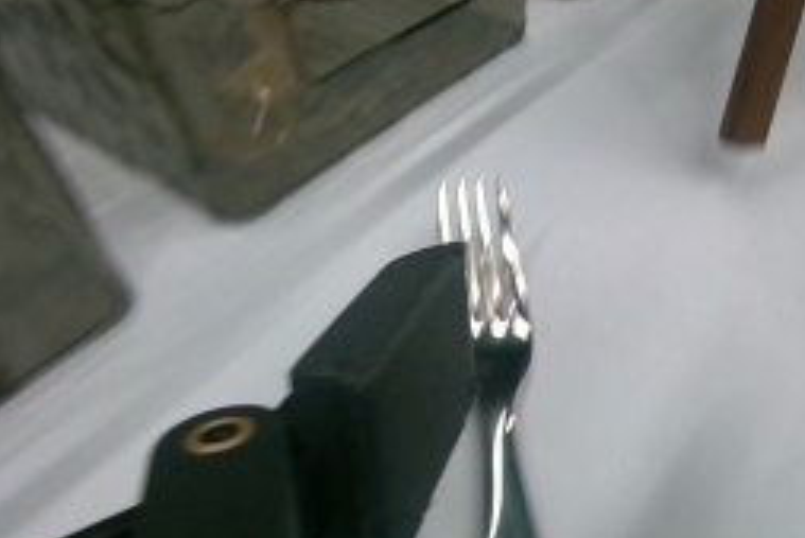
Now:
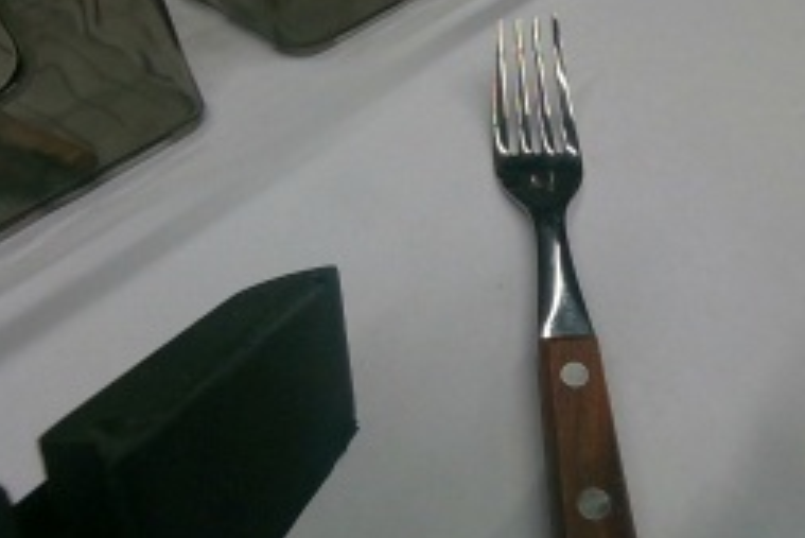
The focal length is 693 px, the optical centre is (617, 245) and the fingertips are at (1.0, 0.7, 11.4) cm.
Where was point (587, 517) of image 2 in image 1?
out of view
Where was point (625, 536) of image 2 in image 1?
out of view
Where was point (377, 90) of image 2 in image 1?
[319, 259]
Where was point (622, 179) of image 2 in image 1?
[571, 348]
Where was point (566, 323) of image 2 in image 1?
out of view
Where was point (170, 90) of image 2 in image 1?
[90, 284]
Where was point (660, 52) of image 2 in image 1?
[613, 194]
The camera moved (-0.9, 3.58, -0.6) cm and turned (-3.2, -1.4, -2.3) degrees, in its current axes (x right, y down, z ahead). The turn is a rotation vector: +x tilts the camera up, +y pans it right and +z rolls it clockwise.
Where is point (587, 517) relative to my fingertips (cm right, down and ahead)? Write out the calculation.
In image 1: out of view, so can't triangulate
Depth: about 12.3 cm
Right of the camera = (x - centre x) * depth / focal length = (587 - 617) * 12.3 / 693 = -0.5 cm
Down from the camera = (y - centre y) * depth / focal length = (517 - 245) * 12.3 / 693 = 4.8 cm
From the fingertips = (right, down, depth) - fingertips = (-0.5, 4.8, 12.3) - (1.0, 0.7, 11.4) = (-1.5, 4.1, 0.9) cm
Between the fingers? no
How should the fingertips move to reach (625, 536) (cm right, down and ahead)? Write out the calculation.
In image 1: out of view, so can't triangulate
Depth: about 12.2 cm
Right of the camera = (x - centre x) * depth / focal length = (625 - 617) * 12.2 / 693 = 0.1 cm
Down from the camera = (y - centre y) * depth / focal length = (536 - 245) * 12.2 / 693 = 5.1 cm
From the fingertips = (right, down, depth) - fingertips = (0.1, 5.1, 12.2) - (1.0, 0.7, 11.4) = (-0.9, 4.4, 0.8) cm
Between the fingers? no
